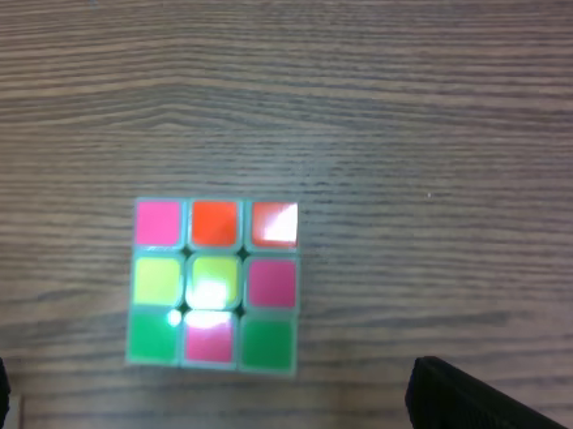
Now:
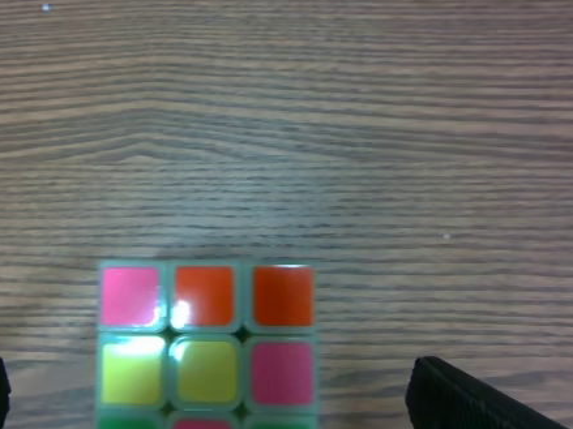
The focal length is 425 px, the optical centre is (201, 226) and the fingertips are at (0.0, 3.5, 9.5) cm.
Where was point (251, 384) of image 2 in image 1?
[247, 291]
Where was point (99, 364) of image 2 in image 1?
[133, 274]
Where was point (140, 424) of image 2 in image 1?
[163, 318]
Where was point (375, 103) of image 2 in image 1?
[372, 79]
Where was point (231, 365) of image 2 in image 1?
[233, 277]
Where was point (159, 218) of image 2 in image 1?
[184, 175]
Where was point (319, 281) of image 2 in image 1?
[315, 228]
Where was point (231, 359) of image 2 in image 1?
[233, 272]
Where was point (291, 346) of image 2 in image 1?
[280, 263]
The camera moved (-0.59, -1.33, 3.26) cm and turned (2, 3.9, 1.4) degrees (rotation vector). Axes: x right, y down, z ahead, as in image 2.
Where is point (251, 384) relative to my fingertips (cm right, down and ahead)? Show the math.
In image 1: (247, 291)
Lens distortion: small
Corrected for the turn = (247, 291) rotated by (-2, -3.9, -1.4) degrees = (220, 305)
Parallax in y = 305 - 384 = -79 px
Pixels from centre = 305 - 226 = 79 px
Depth = (focal length * move down - pixels from centre * move ahead) / parallax = (425 * (-1.33) - 79 * 3.26) / (-79) = (-565.25 - 257.54) / (-79) = -822.79 / (-79) = 10.4 cm
Right of the camera = (x - centre x) * depth / focal length = (251 - 201) * 10.4 / 425 = 1.2 cm
Down from the camera = (y - centre y) * depth / focal length = (384 - 226) * 10.4 / 425 = 3.9 cm
From the fingertips = (right, down, depth) - fingertips = (1.2, 3.9, 10.4) - (0.0, 3.5, 9.5) = (1.2, 0.4, 0.9) cm
Would the fingertips close on that exact spot? maybe
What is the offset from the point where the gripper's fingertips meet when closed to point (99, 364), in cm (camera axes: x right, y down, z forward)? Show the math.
In image 1: (133, 274)
Lens distortion: small
Corrected for the turn = (133, 274) rotated by (-2, -3.9, -1.4) degrees = (104, 292)
Parallax in y = 292 - 364 = -72 px
Pixels from centre = 292 - 226 = 66 px
Depth = (focal length * move down - pixels from centre * move ahead) / parallax = (425 * (-1.33) - 66 * 3.26) / (-72) = (-565.25 - 215.16) / (-72) = -780.41 / (-72) = 10.8 cm
Right of the camera = (x - centre x) * depth / focal length = (99 - 201) * 10.8 / 425 = -2.6 cm
Down from the camera = (y - centre y) * depth / focal length = (364 - 226) * 10.8 / 425 = 3.5 cm
From the fingertips = (right, down, depth) - fingertips = (-2.6, 3.5, 10.8) - (0.0, 3.5, 9.5) = (-2.6, 0.0, 1.3) cm
Would the fingertips close on that exact spot? maybe
